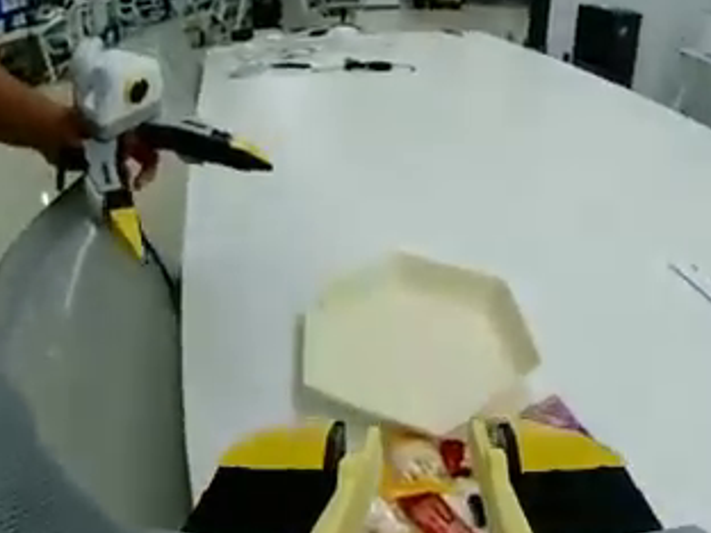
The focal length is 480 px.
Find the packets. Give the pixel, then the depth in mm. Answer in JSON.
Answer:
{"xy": [434, 525], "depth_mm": 292}

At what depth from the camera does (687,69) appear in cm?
223.7

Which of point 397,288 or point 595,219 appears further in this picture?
point 595,219

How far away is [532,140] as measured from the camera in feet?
2.828

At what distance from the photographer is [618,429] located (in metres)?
0.350

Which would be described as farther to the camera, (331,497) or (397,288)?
(397,288)

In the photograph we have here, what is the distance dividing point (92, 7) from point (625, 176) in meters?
6.989

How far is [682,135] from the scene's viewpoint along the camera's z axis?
35.67 inches

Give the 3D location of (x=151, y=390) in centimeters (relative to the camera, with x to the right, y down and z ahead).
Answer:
(-19.3, 11.9, 41.6)

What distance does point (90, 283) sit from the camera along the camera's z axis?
16.42 inches

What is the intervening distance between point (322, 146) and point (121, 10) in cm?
683.5

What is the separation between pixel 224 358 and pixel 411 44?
1.516m

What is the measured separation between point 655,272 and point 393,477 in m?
0.420

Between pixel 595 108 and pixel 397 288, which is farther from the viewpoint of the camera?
pixel 595 108

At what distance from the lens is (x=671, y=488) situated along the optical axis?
0.294 m

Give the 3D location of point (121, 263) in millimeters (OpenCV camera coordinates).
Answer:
(-255, 2, 482)

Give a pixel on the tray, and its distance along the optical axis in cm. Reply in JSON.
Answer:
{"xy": [415, 338], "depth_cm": 45.4}

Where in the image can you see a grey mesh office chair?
[69,383]

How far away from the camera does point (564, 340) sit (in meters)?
0.443

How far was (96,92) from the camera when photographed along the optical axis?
0.350 m
